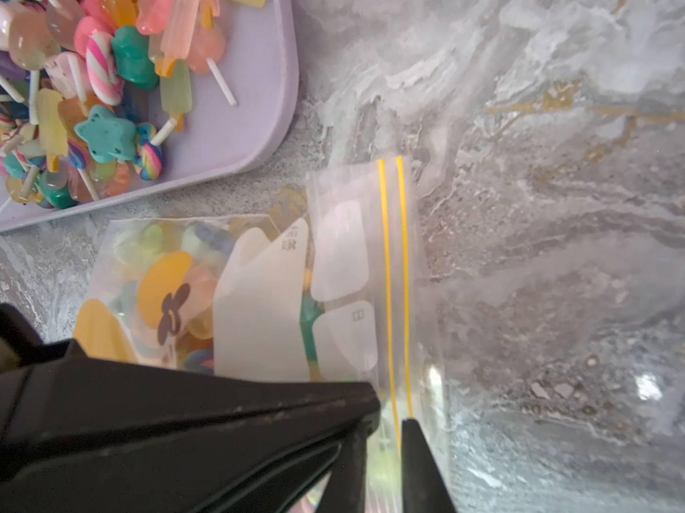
Question: Depth reading at the spot at pixel (x=218, y=21)?
Options: 0.24 m | 0.67 m | 0.40 m | 0.15 m
Answer: 0.15 m

Question: Pick the farther one: the spot at pixel (x=410, y=76) or the spot at pixel (x=260, y=63).
Options: the spot at pixel (x=410, y=76) | the spot at pixel (x=260, y=63)
Answer: the spot at pixel (x=260, y=63)

Question: How far off is the spot at pixel (x=524, y=147) from whoever took this picture?
Options: 0.20 m | 0.09 m
Answer: 0.09 m

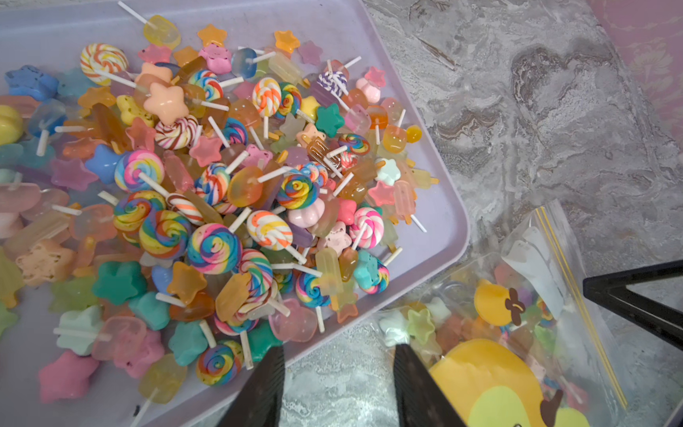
Question: Depth reading at the spot at pixel (x=385, y=277)?
Options: 0.10 m | 0.20 m
Answer: 0.20 m

Question: Pick the farther one: the spot at pixel (x=644, y=21) or the spot at pixel (x=333, y=116).
Options: the spot at pixel (x=644, y=21) | the spot at pixel (x=333, y=116)
Answer: the spot at pixel (x=644, y=21)

Question: How far off is the spot at pixel (x=348, y=423) from whoever took this picture?
Options: 0.27 m | 0.39 m | 0.18 m
Answer: 0.18 m

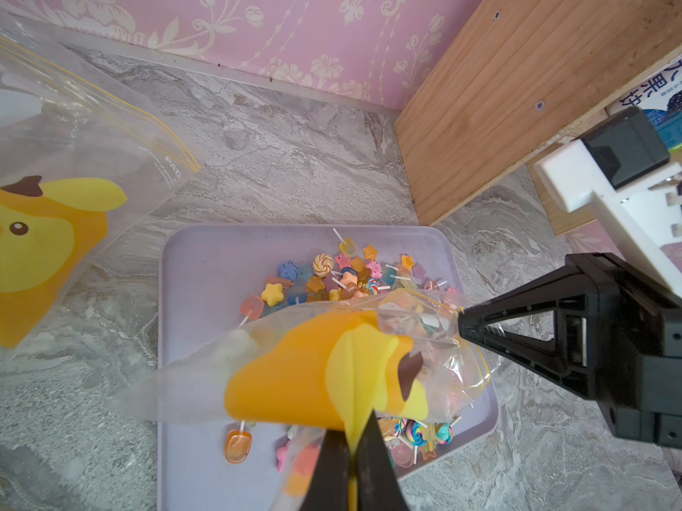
Question: Depth reading at the spot at pixel (x=268, y=280)?
Options: 0.63 m | 0.90 m | 0.44 m | 0.31 m
Answer: 0.31 m

Question: Pick the farther one: the spot at pixel (x=141, y=445) or the spot at pixel (x=347, y=88).
Options: the spot at pixel (x=347, y=88) | the spot at pixel (x=141, y=445)
Answer: the spot at pixel (x=347, y=88)

Question: How far off is the spot at pixel (x=187, y=473) from whoever took this picture?
Options: 0.14 m | 0.40 m | 0.24 m
Answer: 0.24 m

